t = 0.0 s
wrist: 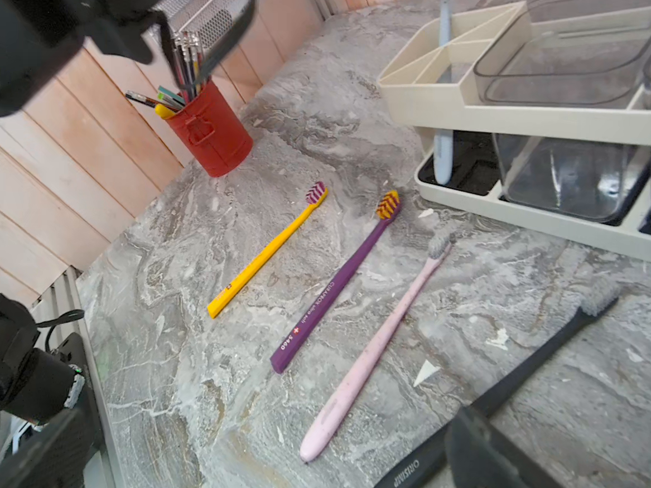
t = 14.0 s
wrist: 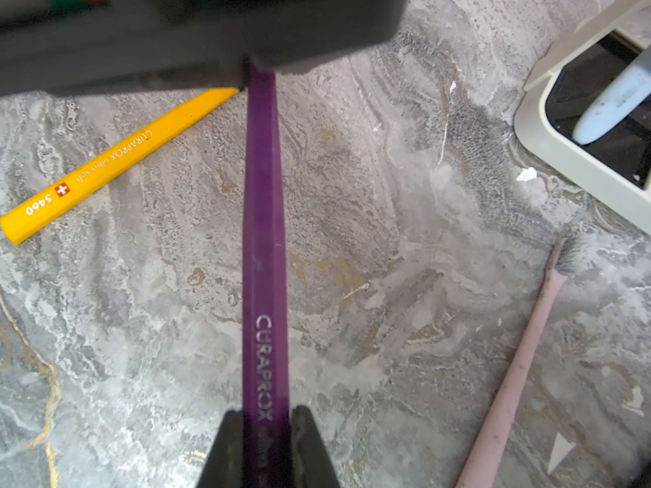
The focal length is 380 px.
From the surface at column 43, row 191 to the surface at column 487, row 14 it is 26.9 cm.
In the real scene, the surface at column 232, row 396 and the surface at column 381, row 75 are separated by 18.0 cm, point to point.
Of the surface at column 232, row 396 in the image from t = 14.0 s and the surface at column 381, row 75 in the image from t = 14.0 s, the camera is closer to the surface at column 232, row 396 in the image from t = 14.0 s.
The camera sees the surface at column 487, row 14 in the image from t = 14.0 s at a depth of 23.9 cm.
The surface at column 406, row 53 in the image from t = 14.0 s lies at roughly 22.3 cm from the camera.
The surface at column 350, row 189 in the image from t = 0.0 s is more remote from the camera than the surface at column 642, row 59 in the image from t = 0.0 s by 21.8 cm.
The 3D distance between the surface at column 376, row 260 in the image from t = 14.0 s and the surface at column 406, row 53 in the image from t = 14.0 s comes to 11.7 cm.
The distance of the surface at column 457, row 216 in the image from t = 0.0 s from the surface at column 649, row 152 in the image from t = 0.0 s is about 12.7 cm.
